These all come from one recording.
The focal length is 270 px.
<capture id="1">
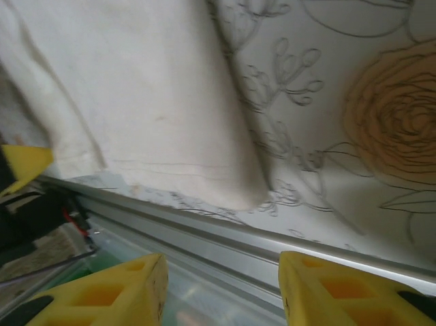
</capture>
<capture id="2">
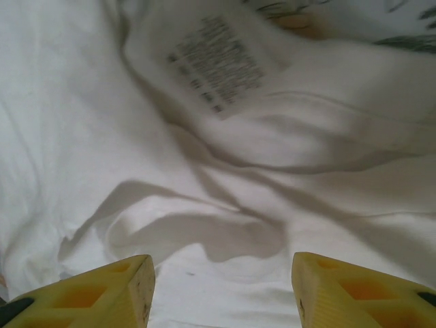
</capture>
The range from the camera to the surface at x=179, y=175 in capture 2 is 0.139 m.
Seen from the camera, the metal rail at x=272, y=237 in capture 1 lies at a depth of 0.131 m.
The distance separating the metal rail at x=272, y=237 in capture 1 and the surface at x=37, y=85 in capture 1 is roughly 0.253 m.
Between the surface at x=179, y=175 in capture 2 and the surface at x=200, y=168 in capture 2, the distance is 0.016 m.
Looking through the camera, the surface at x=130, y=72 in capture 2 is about 0.117 m away.
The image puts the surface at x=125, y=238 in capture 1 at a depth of 0.316 m.
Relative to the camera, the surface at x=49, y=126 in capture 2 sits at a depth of 0.165 m.
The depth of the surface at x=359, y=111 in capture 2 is 0.087 m.
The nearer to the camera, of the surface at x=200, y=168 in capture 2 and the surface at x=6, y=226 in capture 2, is the surface at x=200, y=168 in capture 2.
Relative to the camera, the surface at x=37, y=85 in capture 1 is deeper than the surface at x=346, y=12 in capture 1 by 0.181 m.
